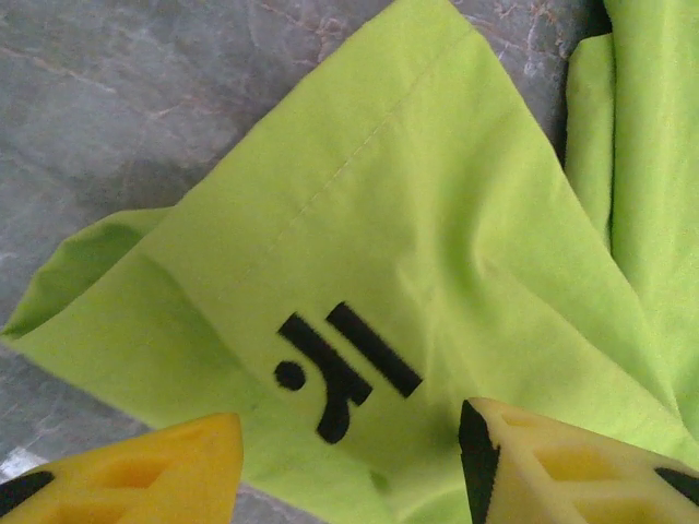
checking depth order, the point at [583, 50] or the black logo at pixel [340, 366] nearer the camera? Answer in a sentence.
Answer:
Comparing the point at [583, 50] and the black logo at pixel [340, 366], the smaller distance from the camera belongs to the black logo at pixel [340, 366].
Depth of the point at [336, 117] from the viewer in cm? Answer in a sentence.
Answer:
From where the picture was taken, the point at [336, 117] is about 11.0 centimetres away.
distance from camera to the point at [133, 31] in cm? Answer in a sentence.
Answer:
The range from the camera to the point at [133, 31] is 11.1 centimetres.
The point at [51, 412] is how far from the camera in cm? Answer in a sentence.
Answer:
The range from the camera to the point at [51, 412] is 11.5 centimetres.
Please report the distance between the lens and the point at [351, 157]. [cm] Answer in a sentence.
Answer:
Measured from the camera, the point at [351, 157] is 11.0 centimetres away.
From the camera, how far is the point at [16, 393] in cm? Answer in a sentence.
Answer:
The point at [16, 393] has a depth from the camera of 11.1 centimetres.
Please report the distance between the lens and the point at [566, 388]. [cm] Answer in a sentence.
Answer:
The point at [566, 388] lies at roughly 12.3 centimetres from the camera.
